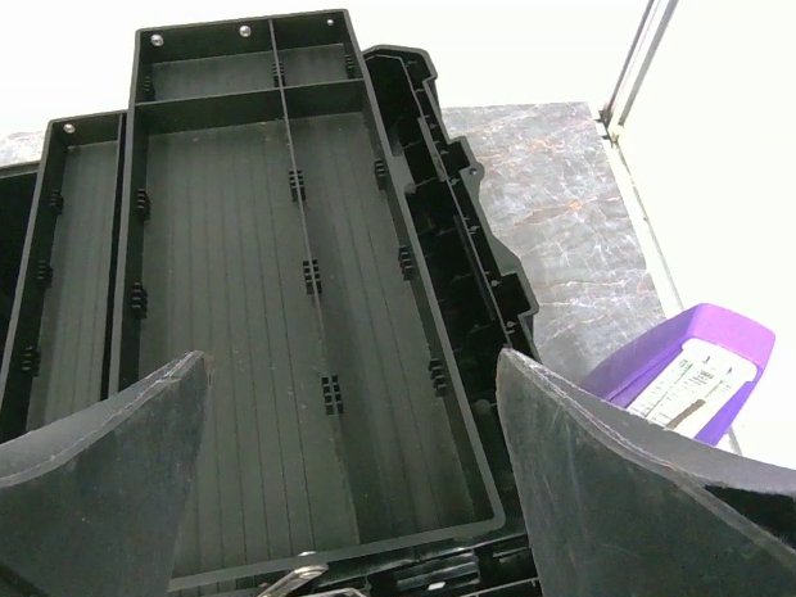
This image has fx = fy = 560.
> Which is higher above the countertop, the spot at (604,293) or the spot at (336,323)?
The spot at (336,323)
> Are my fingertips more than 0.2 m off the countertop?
Yes
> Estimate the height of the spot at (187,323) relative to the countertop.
0.195 m
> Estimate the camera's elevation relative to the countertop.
0.447 m
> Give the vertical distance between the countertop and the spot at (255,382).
0.195 m
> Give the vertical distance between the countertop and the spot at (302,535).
0.196 m
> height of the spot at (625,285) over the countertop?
0.000 m
